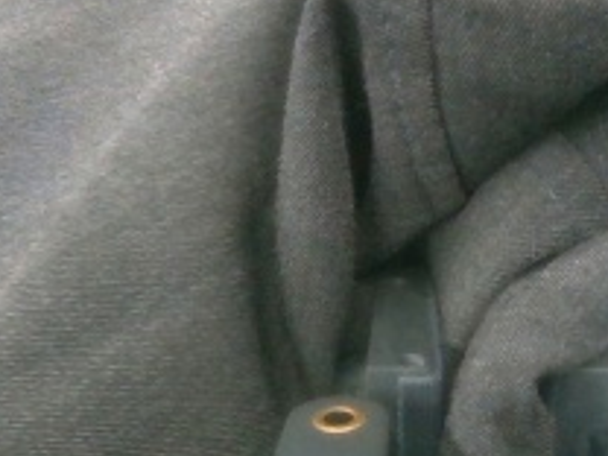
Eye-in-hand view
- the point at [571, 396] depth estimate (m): 0.077
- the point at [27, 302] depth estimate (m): 0.101
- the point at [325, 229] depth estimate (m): 0.096
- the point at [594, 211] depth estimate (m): 0.085
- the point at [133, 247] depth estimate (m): 0.103
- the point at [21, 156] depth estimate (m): 0.137
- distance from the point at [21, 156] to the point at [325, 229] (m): 0.072
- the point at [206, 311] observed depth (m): 0.101
